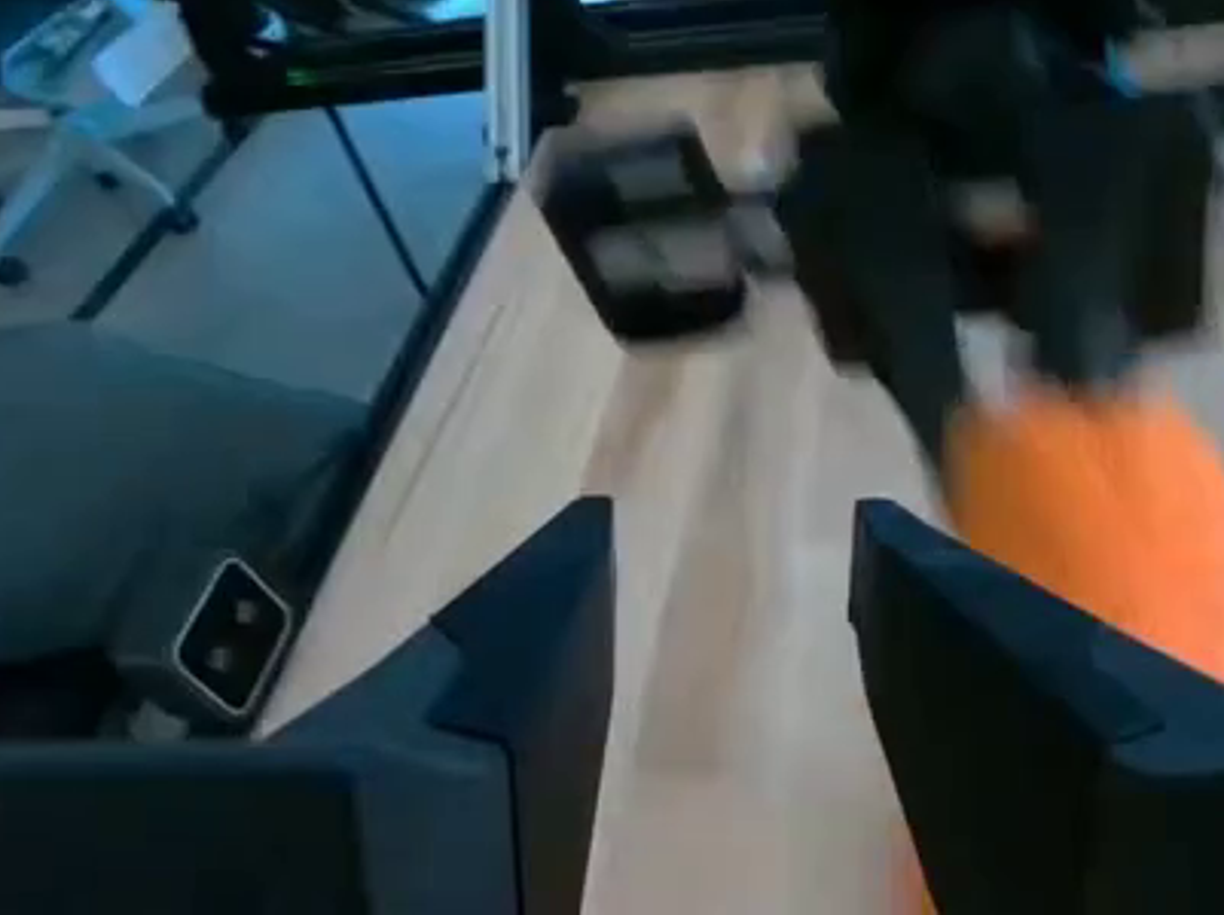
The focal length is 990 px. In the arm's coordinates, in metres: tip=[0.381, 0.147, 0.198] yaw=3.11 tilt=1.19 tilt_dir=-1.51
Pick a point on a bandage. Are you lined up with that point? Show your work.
Bandage: at (1112, 535)
Where the gripper would land, going straight down: below the picture
Gap right in the picture ≈ 0.048 m
Gap up in the picture ≈ 0.017 m
Picture right, in the arm's axes = (cos(yaw), sin(yaw)) = (cos(3.11), sin(3.11)) = (-1.000, 0.032)
Picture up, in the arm's axes = (-sin(yaw), cos(yaw)) = (-0.032, -1.000)
Move = gap right × picture right + gap up × picture up = 0.048 × (-1.000, 0.032) + 0.017 × (-0.032, -1.000) = (-0.049, -0.015) m
Goal = tip + move = (0.381, 0.147) + (-0.049, -0.015) = (0.332, 0.132) m
Distance to move = √((-0.049)² + (-0.015)²) = 0.051 m
Lined up (within 0.02 m)? 0.051 ≥ 0.02, so no
